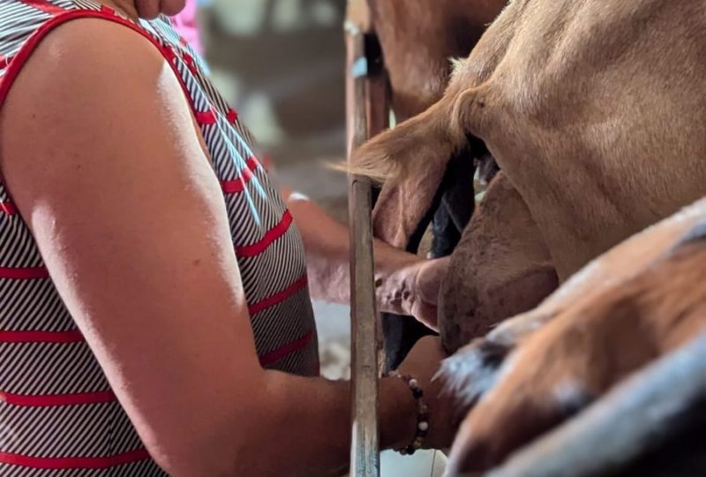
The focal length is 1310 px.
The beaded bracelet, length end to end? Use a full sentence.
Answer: The object referred to as the beaded bracelet is roughly 6.3 cm long.
